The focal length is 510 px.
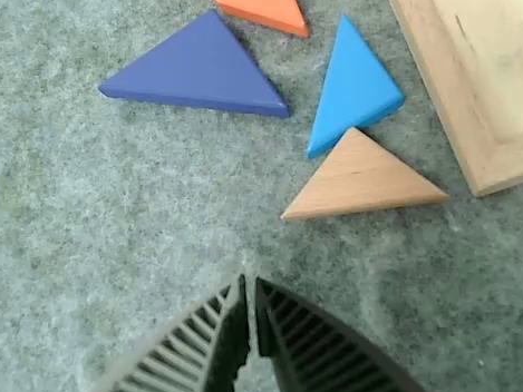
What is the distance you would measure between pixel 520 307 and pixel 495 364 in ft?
0.055

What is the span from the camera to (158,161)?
167mm

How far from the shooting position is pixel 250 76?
15.9 centimetres

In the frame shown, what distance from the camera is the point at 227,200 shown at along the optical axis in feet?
0.522

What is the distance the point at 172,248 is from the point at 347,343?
76 millimetres

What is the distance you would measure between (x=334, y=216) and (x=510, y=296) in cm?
5.3

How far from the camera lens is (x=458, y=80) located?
0.145 metres

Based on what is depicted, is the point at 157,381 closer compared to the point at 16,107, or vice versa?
the point at 157,381

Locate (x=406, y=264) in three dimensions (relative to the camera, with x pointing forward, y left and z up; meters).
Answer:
(0.142, -0.041, -0.020)

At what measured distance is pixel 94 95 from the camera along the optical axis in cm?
17.8

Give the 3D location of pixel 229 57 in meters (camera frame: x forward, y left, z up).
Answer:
(0.162, 0.010, 0.044)

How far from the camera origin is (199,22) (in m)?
0.167

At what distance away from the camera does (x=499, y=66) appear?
143 mm

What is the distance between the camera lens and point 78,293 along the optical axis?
0.163 meters

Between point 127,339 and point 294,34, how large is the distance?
111mm

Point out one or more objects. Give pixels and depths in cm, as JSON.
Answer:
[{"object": "tan triangle", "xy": [364, 179], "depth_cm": 14.2}]
